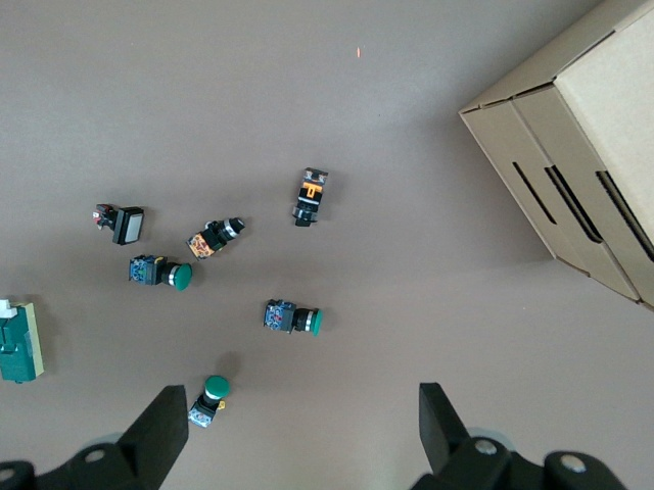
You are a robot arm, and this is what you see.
How far into the scene is the green push-button located at (211,392), counting from the camera? Report lengths in cm.

roughly 58.7 cm

If I'm looking through this camera, how far away is the spot at (25,331)? Report lengths in cm.

roughly 58.6 cm

What's the range from the camera to the spot at (211,35)? Report lengths in cm.

roughly 49.5 cm

Where along the depth axis is the spot at (268,455), counting from the camera? Report lengths in cm.

roughly 64.5 cm

Which of the two, the spot at (238,162) or the spot at (50,349), is further from the camera?

the spot at (50,349)

